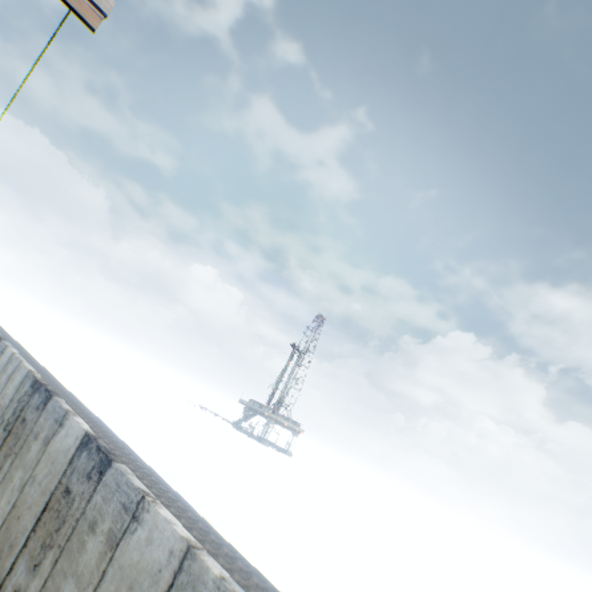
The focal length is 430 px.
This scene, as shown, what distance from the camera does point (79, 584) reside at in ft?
16.5

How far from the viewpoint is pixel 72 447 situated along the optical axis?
22.9ft

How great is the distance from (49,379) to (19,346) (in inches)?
706

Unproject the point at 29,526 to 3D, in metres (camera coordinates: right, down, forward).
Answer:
(-4.48, 3.90, 6.53)

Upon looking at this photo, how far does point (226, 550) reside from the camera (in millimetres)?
16232

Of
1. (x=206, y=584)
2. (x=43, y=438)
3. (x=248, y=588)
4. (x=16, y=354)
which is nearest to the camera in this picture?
(x=206, y=584)

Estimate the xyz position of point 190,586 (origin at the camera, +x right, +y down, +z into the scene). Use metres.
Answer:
(-1.07, 2.95, 3.98)

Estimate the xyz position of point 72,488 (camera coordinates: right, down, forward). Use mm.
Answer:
(-3572, 3106, 6298)

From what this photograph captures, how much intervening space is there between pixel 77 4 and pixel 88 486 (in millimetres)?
5985

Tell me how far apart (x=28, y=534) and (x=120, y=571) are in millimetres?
2975

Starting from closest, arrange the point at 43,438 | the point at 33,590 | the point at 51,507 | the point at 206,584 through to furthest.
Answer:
the point at 206,584
the point at 33,590
the point at 51,507
the point at 43,438

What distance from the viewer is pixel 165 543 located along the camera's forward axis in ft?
14.7

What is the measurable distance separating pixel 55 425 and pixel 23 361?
4.69m

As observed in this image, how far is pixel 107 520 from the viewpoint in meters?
5.35

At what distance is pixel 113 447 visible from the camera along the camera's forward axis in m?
23.6

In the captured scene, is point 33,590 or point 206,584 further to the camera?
point 33,590

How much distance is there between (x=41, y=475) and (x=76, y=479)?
1.40 meters

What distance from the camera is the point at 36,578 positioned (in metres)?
5.66

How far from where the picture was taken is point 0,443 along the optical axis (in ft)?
30.4

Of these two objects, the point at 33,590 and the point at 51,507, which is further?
the point at 51,507

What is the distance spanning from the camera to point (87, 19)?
128 inches

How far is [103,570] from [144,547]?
818 mm
